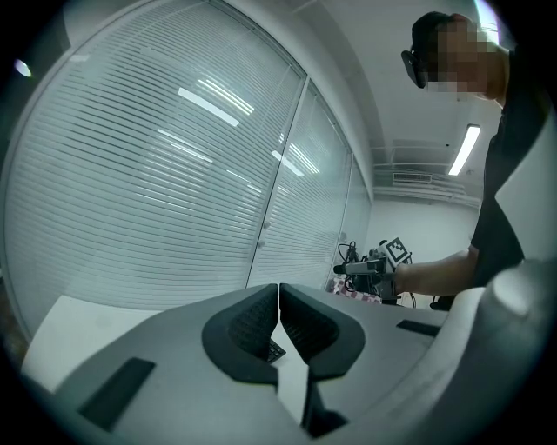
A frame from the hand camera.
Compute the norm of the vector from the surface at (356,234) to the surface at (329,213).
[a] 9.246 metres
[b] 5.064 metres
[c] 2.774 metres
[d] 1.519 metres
[d] 1.519 metres
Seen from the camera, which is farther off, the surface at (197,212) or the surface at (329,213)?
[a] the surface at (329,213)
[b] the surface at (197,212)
[a] the surface at (329,213)
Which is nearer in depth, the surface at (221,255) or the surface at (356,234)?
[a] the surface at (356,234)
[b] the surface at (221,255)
[b] the surface at (221,255)
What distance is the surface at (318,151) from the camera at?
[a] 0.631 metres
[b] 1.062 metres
[b] 1.062 metres
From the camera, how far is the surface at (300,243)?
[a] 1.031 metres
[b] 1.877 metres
[a] 1.031 metres
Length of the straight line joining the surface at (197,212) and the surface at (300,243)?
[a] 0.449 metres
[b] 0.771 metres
[b] 0.771 metres
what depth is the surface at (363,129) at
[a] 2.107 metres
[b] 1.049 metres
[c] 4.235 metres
[a] 2.107 metres
